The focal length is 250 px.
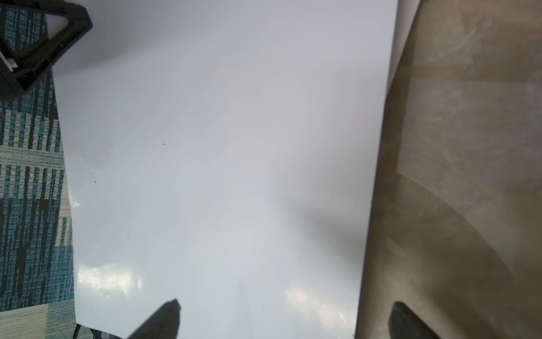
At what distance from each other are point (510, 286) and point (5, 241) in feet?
2.690

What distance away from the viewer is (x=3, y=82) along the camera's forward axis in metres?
0.183

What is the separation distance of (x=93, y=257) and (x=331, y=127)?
1.037 feet

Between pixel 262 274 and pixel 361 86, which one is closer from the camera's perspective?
pixel 361 86

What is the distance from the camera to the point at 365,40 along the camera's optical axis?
117 mm

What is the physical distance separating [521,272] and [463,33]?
88 millimetres

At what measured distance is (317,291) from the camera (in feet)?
0.440

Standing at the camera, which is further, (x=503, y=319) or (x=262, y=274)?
(x=262, y=274)

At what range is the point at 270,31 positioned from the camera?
5.55 inches

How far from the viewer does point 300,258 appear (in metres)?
0.140

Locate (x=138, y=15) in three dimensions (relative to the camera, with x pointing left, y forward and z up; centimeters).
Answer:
(10.2, 20.0, 11.1)

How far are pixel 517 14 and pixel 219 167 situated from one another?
161 mm

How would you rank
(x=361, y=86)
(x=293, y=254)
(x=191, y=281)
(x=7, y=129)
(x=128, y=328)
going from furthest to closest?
(x=7, y=129) → (x=128, y=328) → (x=191, y=281) → (x=293, y=254) → (x=361, y=86)

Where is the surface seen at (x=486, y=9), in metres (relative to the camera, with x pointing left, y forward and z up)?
(-0.085, 0.095, 0.059)

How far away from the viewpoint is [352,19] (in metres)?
0.119

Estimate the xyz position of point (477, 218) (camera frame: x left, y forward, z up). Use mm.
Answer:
(-79, 89, -18)

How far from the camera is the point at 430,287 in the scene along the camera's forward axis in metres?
0.099

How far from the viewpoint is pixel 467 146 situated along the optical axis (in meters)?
0.095

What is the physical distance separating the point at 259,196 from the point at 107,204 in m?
0.197

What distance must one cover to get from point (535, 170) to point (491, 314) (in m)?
0.050

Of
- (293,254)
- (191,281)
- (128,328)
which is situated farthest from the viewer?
(128,328)

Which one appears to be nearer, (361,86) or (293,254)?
(361,86)

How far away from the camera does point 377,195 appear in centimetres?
12.0
